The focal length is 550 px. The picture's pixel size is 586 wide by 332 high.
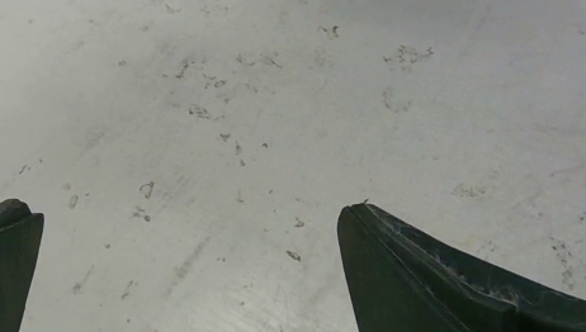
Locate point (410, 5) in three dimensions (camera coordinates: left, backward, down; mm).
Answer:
(-98, -487, -137)

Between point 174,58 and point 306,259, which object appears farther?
point 174,58

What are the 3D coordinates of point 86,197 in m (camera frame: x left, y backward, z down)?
(0.159, -0.407, 0.024)

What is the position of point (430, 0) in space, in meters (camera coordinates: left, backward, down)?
(-0.115, -0.488, -0.141)

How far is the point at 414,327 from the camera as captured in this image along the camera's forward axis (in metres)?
0.106

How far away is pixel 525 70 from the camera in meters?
0.438

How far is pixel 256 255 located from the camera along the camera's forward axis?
14.64 inches

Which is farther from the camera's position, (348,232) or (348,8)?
(348,8)

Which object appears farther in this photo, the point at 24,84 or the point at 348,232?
the point at 24,84

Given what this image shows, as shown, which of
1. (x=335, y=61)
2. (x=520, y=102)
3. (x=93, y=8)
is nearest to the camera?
(x=520, y=102)

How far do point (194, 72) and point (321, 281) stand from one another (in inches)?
8.44

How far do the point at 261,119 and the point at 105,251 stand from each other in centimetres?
15.5

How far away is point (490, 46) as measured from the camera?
0.455 m

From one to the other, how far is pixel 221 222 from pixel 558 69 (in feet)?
0.890

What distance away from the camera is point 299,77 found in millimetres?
454

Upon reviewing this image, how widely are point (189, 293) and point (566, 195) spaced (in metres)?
0.248

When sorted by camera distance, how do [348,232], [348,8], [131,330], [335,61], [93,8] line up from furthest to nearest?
[93,8], [348,8], [335,61], [131,330], [348,232]

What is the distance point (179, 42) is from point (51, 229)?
0.204 m

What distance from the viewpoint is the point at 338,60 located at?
1.512 ft

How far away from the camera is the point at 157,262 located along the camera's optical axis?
374 mm

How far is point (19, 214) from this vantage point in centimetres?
12.6

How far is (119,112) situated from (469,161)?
0.273 metres

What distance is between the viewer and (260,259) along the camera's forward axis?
37.0 centimetres
